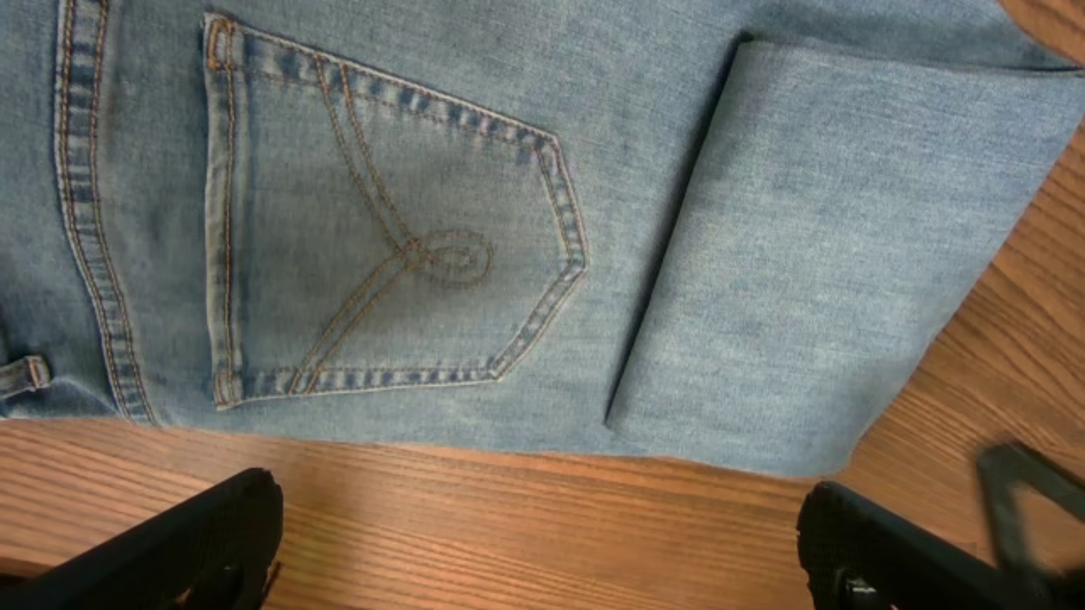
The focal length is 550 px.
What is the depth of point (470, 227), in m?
0.218
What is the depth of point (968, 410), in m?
0.340
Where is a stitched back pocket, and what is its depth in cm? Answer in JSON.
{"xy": [382, 255], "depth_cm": 21.6}
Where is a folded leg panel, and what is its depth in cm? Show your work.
Position in the image: (833, 238)
Edge pixels: (772, 473), (915, 66)
Size in pixels = √((915 − 772)² + (473 − 66)²) = 431 px
Physical size ≈ 18.8 cm
Depth = focal length × physical size ÷ size in pixels = 550 × 18.8 ÷ 431 = 24.0 cm
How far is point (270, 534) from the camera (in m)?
0.093
